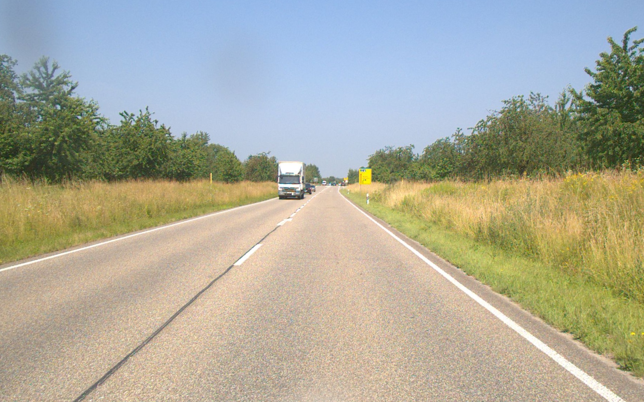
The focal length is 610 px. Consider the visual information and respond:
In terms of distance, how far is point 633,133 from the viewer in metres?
26.0

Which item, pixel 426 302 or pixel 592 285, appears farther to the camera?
pixel 592 285

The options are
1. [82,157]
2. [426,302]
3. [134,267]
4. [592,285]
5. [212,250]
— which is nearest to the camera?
[426,302]

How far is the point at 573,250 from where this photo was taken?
11.9 meters

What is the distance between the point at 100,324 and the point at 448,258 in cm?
809

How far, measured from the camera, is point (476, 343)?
20.0ft

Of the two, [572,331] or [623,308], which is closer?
[572,331]

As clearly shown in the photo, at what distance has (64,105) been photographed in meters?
38.2

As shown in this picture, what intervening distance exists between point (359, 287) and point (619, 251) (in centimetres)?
440

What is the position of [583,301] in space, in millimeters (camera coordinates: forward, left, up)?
(7659, -3315, -1219)

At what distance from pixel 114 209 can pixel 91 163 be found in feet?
88.4

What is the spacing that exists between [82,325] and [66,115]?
33.3 m

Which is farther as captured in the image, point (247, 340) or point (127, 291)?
point (127, 291)

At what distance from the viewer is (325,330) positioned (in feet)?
21.5

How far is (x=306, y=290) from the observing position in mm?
8992

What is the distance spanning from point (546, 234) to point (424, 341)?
8703 millimetres

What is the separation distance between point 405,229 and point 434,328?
557 inches

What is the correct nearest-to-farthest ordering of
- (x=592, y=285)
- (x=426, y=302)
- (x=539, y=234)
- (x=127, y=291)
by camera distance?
1. (x=426, y=302)
2. (x=127, y=291)
3. (x=592, y=285)
4. (x=539, y=234)

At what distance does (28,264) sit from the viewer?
455 inches

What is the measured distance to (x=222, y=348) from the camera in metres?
5.83

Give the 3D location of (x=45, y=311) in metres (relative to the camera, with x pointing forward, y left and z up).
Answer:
(7.39, 3.28, -1.26)

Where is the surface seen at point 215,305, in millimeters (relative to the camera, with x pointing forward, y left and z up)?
(7808, 1353, -1266)

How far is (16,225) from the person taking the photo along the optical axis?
1641cm
